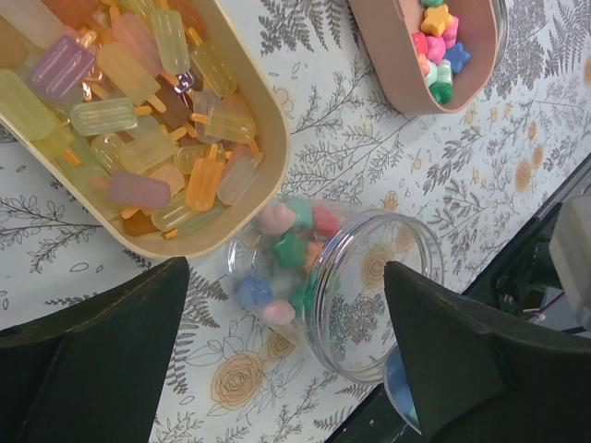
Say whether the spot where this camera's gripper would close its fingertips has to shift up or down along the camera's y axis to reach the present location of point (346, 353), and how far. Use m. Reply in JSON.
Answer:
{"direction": "down", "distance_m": 0.043}

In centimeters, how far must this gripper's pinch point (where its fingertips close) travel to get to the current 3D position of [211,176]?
7.3

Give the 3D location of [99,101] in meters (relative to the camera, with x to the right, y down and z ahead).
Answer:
(-0.086, -0.056, 0.163)

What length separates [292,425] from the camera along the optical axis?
0.28 meters

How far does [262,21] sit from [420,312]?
0.19 metres

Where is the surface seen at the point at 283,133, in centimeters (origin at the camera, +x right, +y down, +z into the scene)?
(-0.3, -4.8, 19.0)

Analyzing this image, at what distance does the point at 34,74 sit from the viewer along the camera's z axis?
0.472ft

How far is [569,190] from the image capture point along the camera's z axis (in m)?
0.53

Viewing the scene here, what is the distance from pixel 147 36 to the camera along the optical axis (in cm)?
16.5

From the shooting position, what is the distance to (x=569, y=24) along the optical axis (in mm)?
445

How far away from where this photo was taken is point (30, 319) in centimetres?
17.4

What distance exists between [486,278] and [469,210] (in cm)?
10.0

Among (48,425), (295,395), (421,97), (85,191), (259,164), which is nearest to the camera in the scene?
(48,425)

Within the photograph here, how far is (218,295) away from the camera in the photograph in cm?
23.0

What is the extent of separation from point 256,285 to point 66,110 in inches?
5.24

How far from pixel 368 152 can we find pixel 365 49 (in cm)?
7.6

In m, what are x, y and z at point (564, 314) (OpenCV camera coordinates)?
(0.443, 0.143, 0.573)

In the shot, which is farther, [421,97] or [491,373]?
[421,97]

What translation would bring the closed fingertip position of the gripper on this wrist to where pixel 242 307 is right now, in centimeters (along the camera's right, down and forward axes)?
(-2.9, 3.7, 8.9)

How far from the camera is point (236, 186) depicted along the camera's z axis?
0.655ft

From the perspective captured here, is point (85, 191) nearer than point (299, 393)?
Yes

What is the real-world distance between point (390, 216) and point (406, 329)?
63 mm

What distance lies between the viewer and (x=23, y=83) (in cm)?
14.5

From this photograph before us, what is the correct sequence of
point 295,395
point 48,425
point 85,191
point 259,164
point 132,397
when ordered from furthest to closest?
point 295,395
point 259,164
point 85,191
point 132,397
point 48,425

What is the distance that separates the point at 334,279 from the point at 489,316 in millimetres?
78

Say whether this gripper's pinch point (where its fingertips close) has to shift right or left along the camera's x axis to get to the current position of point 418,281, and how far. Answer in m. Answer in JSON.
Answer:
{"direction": "right", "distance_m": 0.043}
